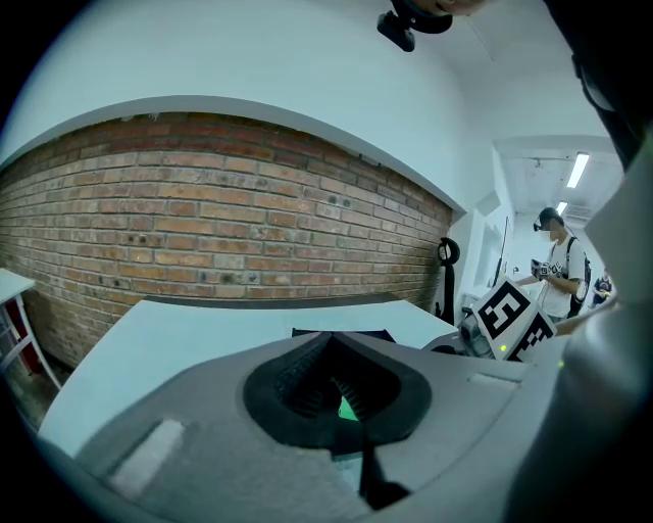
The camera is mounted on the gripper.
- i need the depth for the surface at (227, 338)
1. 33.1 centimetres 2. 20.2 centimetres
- 1. 33.1 centimetres
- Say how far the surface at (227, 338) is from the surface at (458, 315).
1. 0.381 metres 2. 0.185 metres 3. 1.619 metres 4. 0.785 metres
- 3. 1.619 metres
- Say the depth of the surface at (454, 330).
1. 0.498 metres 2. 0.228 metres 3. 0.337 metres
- 1. 0.498 metres
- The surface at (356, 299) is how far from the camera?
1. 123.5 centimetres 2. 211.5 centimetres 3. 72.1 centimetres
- 3. 72.1 centimetres
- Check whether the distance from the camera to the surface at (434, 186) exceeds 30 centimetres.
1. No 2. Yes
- 2. Yes
